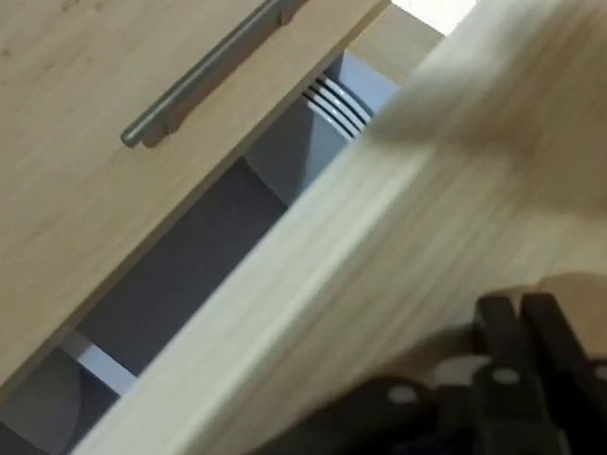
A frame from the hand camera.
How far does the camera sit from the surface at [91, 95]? 56 centimeters
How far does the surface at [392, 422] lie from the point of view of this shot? 11 centimeters
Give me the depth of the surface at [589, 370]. 13 centimeters
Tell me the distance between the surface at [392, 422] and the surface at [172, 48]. 51 centimeters
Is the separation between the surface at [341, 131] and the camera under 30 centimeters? no
